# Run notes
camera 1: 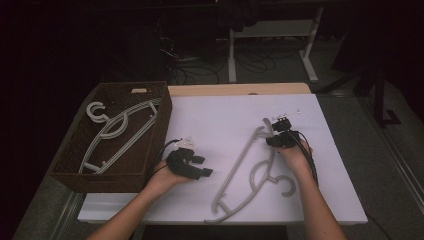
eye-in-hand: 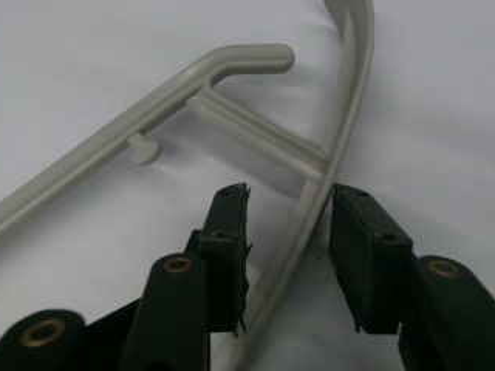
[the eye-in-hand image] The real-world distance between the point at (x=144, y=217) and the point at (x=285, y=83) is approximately 0.08 metres.
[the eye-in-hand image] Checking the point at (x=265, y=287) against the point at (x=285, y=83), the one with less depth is the point at (x=265, y=287).
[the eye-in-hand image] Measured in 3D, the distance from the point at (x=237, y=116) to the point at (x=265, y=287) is 0.05 metres.
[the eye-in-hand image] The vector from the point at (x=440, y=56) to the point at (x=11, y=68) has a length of 0.18 metres.
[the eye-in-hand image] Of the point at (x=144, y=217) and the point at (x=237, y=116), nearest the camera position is the point at (x=237, y=116).
